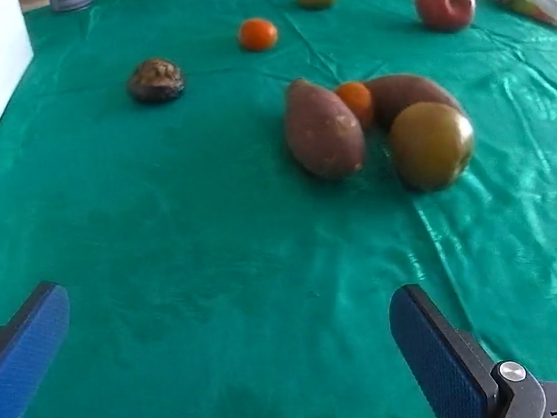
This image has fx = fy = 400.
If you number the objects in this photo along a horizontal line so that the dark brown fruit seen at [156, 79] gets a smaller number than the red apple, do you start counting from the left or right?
Left

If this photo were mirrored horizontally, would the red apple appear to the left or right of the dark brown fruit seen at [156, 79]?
Left

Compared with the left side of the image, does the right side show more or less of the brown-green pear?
More

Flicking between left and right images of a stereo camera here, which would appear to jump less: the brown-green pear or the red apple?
The red apple

